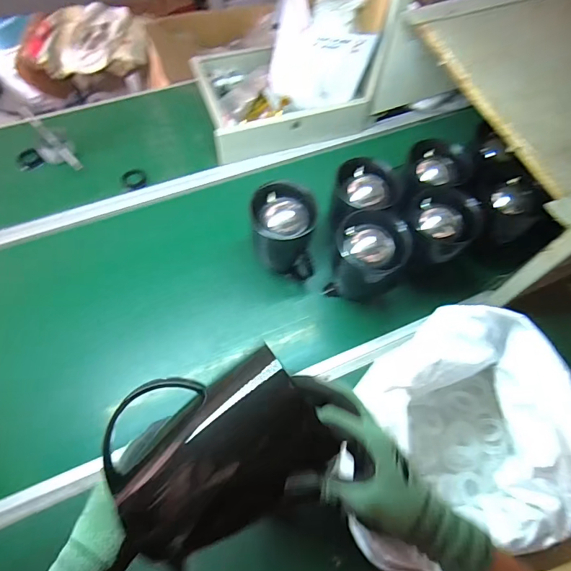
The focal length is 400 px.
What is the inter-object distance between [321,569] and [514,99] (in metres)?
0.93

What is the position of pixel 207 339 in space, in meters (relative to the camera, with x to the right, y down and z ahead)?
(-0.160, 0.112, 0.833)

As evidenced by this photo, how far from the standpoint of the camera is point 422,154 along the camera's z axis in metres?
0.84

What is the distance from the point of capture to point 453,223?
2.566 ft

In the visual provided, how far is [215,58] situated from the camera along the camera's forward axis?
1.08 m

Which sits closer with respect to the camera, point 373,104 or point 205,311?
point 205,311

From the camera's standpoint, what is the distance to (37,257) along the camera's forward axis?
35.60 inches

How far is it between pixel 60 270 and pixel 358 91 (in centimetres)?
82.3

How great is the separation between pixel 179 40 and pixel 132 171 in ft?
2.60

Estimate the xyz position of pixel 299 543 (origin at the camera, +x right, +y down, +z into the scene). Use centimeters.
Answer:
(2.4, 43.5, 68.0)

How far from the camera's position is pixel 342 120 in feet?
3.46

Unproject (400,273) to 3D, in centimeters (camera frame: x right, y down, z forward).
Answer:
(25.5, -2.6, 89.5)

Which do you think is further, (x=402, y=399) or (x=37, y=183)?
(x=37, y=183)

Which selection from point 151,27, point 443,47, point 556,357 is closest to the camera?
point 556,357

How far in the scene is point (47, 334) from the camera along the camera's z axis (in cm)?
85.3

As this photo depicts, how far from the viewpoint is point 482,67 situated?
861mm

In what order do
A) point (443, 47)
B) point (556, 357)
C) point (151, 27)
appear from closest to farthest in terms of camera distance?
point (556, 357), point (443, 47), point (151, 27)

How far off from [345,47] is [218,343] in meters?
0.67

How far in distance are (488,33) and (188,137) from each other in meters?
0.74

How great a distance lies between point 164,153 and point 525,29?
87.6cm

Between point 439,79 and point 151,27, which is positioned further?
point 151,27

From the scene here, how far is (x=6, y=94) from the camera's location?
2.10 m

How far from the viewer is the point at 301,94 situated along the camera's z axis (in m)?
0.96
